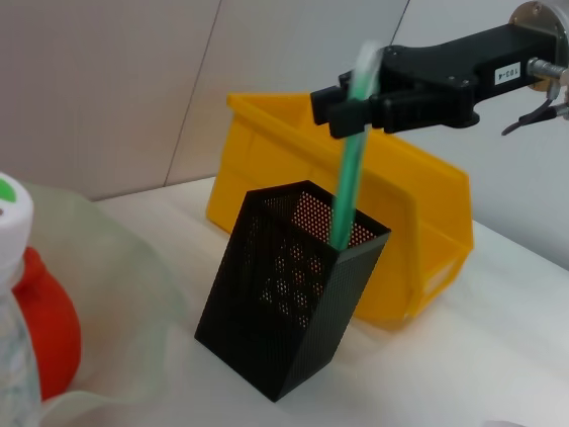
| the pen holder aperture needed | 9.4 cm. |
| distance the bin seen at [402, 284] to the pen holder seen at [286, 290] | 13.3 cm. |
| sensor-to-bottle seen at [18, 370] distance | 15.4 cm. |
